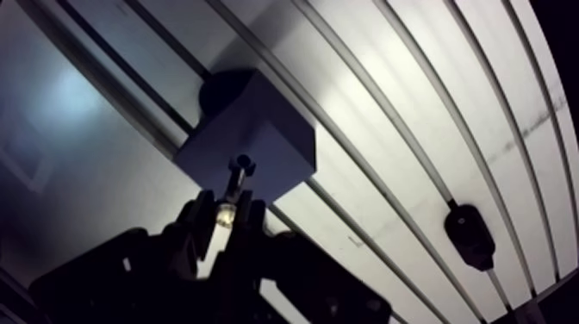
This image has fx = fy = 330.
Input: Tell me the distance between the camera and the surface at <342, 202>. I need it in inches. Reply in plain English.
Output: 13 inches.
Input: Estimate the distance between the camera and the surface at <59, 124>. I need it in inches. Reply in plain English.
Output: Roughly 11 inches from the viewpoint.
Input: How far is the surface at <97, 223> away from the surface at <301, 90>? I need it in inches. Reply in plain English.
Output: My estimate is 11 inches.
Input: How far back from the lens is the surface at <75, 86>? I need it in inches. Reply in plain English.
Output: It's about 10 inches away.
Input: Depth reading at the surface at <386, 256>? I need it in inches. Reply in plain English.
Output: 15 inches.
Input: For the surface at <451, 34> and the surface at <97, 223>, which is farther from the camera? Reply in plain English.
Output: That's the surface at <97, 223>.
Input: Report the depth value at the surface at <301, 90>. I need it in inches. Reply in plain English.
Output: It's 11 inches away.
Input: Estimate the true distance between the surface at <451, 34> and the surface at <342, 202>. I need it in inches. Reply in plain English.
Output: 8 inches
